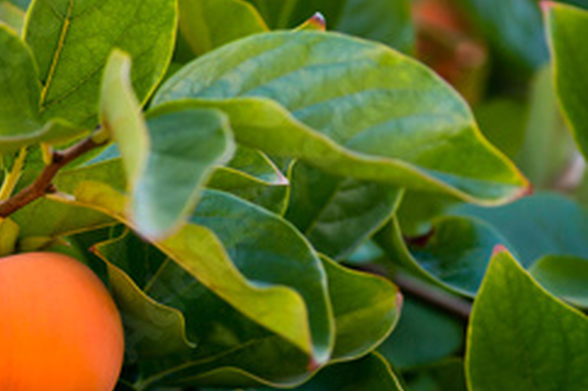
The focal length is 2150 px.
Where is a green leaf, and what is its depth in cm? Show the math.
Pixel: (351, 117)
Opposite edges: (190, 64), (521, 176)
Apparent span = √((521 - 190)² + (176 - 64)²) = 349 px
Actual span ≈ 9.4 cm
Depth = focal length × actual span / apparent span = 2150 × 9.4 / 349 = 57.9 cm
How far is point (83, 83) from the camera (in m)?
0.62
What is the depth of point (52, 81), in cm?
61.9
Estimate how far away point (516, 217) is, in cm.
87.5
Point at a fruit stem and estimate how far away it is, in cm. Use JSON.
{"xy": [42, 176], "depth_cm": 62.1}
